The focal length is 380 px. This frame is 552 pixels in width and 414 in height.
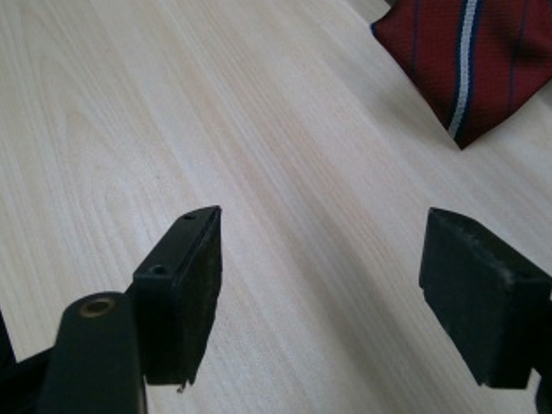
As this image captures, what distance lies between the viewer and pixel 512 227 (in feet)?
0.469

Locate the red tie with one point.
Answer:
(495, 55)

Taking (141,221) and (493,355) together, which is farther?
(141,221)

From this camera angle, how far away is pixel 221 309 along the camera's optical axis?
0.520ft

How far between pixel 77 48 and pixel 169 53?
5.6 centimetres

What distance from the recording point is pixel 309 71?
0.177 meters

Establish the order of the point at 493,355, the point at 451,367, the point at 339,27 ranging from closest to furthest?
1. the point at 493,355
2. the point at 451,367
3. the point at 339,27

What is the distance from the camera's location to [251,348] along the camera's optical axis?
152mm

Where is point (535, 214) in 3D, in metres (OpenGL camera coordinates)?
(0.099, -0.003, -0.142)

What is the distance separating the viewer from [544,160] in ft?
0.480

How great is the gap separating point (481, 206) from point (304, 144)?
3.01 inches

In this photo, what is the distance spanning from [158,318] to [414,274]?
0.350 feet

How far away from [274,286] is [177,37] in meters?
0.136

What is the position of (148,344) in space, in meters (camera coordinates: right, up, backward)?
(-0.024, -0.026, -0.073)

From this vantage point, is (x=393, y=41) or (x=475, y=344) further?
(x=393, y=41)

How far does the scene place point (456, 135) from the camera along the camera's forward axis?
5.92 inches

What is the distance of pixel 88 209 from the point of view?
0.183 meters

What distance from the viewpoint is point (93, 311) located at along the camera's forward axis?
0.069 meters
